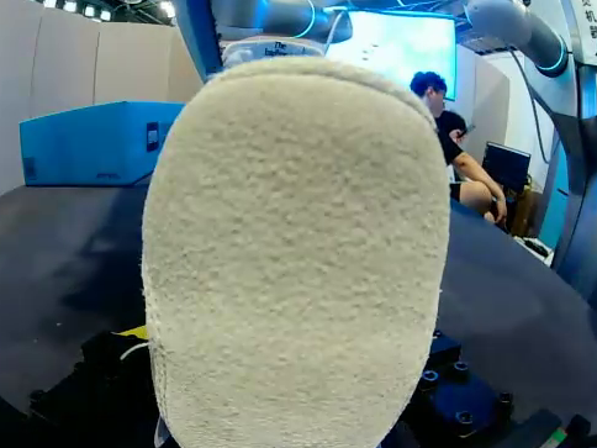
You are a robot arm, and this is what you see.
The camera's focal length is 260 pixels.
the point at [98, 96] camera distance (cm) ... 166
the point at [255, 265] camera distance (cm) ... 5
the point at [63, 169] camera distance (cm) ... 32
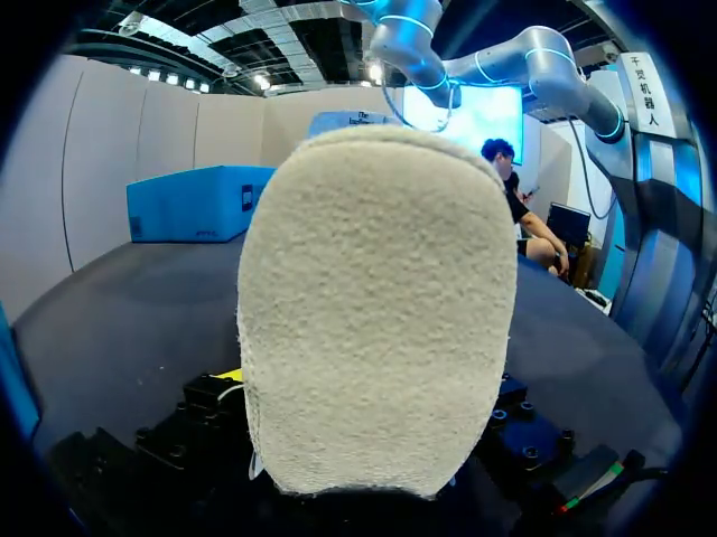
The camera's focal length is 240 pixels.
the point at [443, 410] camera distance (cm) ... 4
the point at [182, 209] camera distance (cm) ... 35
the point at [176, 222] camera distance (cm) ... 36
